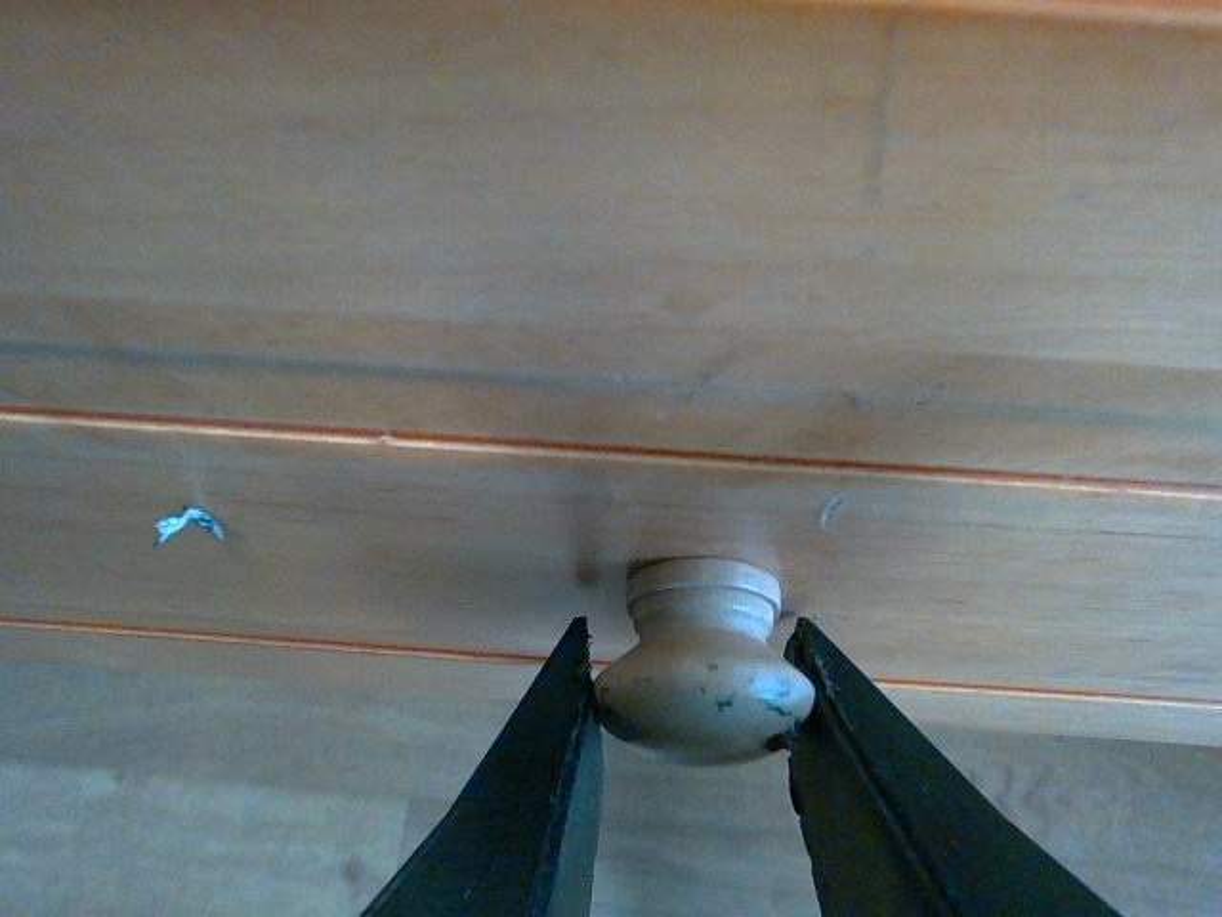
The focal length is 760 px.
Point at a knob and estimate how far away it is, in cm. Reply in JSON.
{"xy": [701, 681], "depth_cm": 7.8}
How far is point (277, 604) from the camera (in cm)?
10.5
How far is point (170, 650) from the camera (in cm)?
13.6
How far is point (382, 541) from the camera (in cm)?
8.3
